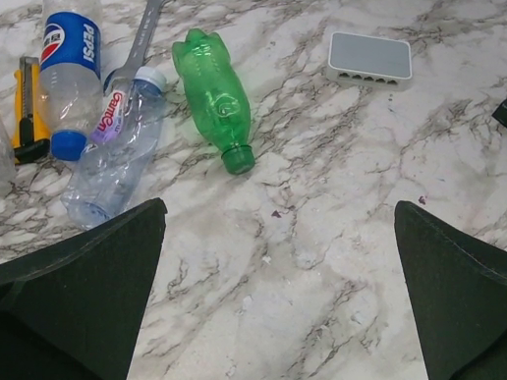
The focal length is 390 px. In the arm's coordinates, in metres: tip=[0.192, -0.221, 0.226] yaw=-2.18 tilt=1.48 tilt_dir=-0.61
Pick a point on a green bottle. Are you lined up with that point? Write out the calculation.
Green bottle: pixel (213, 91)
Going straight down, the gripper lands at: (266, 325)
Gap right in the picture ≈ -0.064 m
Gap up in the picture ≈ 0.208 m
Picture right, in the arm's axes = (cos(yaw), sin(yaw)) = (cos(-2.18), sin(-2.18)) = (-0.572, -0.820)
Picture up, in the arm's axes = (-sin(yaw), cos(yaw)) = (0.820, -0.572)
Move = gap right × picture right + gap up × picture up = -0.064 × (-0.572, -0.820) + 0.208 × (0.820, -0.572) = (0.207, -0.066) m
Goal = tip + move = (0.192, -0.221) + (0.207, -0.066) = (0.399, -0.287) m
Length of the move = √(0.207² + (-0.066)²) = 0.217 m
Lined up (within 0.02 m)? 0.217 ≥ 0.02, so no
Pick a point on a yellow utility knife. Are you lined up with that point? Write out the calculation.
Yellow utility knife: pixel (30, 140)
Going straight down, the gripper lands at: (266, 325)
Gap right in the picture ≈ -0.243 m
Gap up in the picture ≈ 0.163 m
Picture right, in the arm's axes = (cos(yaw), sin(yaw)) = (cos(-2.18), sin(-2.18)) = (-0.572, -0.820)
Picture up, in the arm's axes = (-sin(yaw), cos(yaw)) = (0.820, -0.572)
Move = gap right × picture right + gap up × picture up = -0.243 × (-0.572, -0.820) + 0.163 × (0.820, -0.572) = (0.273, 0.106) m
Goal = tip + move = (0.192, -0.221) + (0.273, 0.106) = (0.465, -0.115) m
Length of the move = √(0.273² + 0.106²) = 0.293 m
Lined up (within 0.02 m)? 0.293 ≥ 0.02, so no
